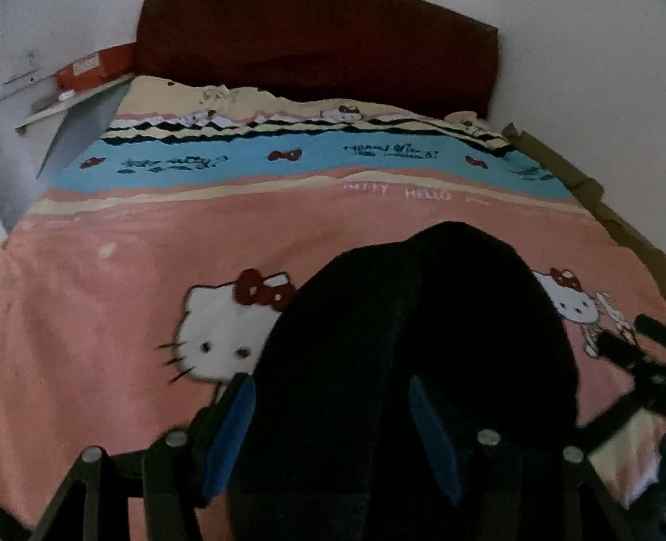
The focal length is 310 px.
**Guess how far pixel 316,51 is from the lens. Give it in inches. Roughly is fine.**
35 inches

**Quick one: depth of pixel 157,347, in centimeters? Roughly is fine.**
26 centimeters

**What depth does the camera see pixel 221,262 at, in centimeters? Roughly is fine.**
36 centimeters

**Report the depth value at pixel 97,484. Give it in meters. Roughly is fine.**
0.04 meters

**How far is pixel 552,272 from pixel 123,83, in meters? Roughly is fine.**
1.41 meters

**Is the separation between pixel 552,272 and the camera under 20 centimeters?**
no

